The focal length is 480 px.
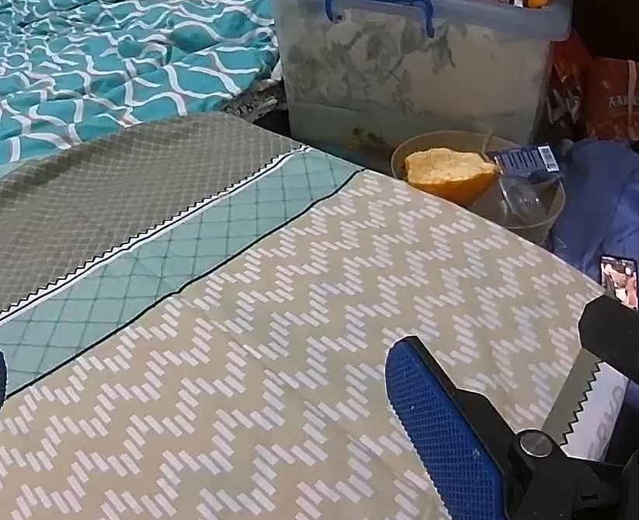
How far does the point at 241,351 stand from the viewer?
316 mm

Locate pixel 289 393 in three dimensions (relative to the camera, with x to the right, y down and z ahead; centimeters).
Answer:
(-1.6, 8.3, 28.9)

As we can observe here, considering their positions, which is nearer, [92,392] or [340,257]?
[92,392]

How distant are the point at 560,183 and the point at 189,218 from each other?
42.9 cm

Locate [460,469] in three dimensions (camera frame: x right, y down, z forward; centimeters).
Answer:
(2.8, 3.9, 8.2)

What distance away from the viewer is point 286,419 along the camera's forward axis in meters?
0.277

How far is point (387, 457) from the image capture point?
10.27 inches

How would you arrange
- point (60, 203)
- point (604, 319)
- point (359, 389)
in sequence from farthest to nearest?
point (60, 203) → point (359, 389) → point (604, 319)

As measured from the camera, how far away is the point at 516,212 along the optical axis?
1.474 feet

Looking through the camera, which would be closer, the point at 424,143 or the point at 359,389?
the point at 359,389

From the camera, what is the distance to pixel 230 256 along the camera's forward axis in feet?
1.303

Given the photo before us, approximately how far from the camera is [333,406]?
0.287 meters

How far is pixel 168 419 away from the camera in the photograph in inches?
10.72

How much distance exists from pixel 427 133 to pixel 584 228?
33.9 centimetres

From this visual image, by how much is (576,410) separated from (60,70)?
1.046 metres

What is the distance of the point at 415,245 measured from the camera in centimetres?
41.3

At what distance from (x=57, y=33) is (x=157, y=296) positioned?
133.5 cm

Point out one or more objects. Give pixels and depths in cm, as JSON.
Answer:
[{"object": "zigzag bedspread", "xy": [251, 394], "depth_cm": 29.0}, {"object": "blue carton", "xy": [526, 160], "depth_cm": 51.2}, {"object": "beige round bin", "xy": [541, 215], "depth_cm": 46.1}]
